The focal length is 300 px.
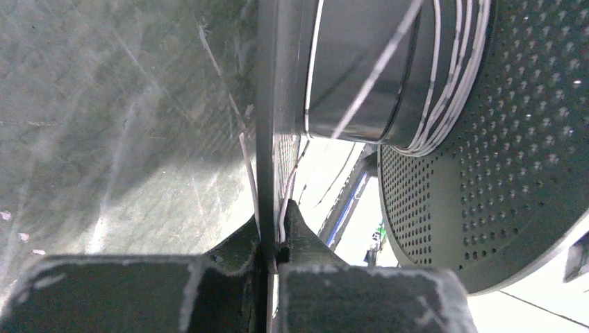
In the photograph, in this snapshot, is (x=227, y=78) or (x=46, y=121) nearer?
(x=46, y=121)

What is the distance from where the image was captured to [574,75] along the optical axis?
13.8cm

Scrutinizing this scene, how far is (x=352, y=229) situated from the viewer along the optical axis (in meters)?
0.586

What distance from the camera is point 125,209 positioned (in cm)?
13.6

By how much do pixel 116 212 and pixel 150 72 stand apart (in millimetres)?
64

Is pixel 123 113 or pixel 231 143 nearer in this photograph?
pixel 123 113

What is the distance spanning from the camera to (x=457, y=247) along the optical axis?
182 mm

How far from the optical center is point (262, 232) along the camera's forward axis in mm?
85

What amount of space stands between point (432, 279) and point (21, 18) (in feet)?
0.401

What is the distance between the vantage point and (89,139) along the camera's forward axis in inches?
4.45

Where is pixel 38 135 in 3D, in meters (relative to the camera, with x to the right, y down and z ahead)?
(-0.085, -0.011, 0.099)

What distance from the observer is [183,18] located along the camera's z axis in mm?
131

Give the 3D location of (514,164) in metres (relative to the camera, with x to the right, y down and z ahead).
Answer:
(0.120, -0.002, 0.162)

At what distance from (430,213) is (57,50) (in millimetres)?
218

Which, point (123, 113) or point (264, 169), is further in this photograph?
point (123, 113)

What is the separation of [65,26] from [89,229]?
7.8 cm

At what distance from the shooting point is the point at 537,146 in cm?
15.1
